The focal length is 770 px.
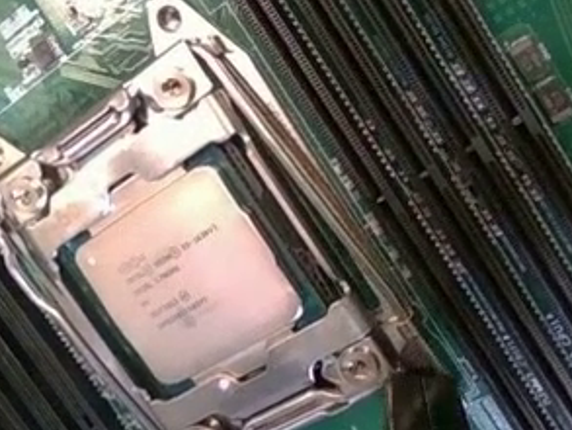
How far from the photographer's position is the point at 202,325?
17.2 centimetres

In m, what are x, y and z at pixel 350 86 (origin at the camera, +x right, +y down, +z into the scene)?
(0.013, -0.025, 0.148)

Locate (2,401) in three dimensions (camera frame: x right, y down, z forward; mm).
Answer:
(-72, 48, 205)

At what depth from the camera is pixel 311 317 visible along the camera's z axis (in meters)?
0.16

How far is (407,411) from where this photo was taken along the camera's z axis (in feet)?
0.45

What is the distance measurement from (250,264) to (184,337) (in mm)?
25

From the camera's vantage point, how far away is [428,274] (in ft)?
0.51

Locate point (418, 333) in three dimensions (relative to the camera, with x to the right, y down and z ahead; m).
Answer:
(0.028, 0.025, 0.162)

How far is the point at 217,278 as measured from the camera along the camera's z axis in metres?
0.17

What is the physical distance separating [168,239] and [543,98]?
8.3cm

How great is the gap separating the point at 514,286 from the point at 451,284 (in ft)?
0.04

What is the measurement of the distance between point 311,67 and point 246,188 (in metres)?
0.03

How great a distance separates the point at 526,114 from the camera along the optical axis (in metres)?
0.14

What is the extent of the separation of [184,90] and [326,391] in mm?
71

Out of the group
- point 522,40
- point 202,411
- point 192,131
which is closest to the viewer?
point 522,40

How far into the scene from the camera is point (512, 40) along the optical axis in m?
0.14

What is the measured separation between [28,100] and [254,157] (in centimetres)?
5.7

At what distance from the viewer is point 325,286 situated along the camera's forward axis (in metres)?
0.16

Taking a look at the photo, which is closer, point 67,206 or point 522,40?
point 522,40

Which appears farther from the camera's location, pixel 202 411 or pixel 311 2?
pixel 202 411

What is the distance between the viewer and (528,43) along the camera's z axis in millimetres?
138

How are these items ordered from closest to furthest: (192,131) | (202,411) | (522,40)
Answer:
(522,40), (192,131), (202,411)
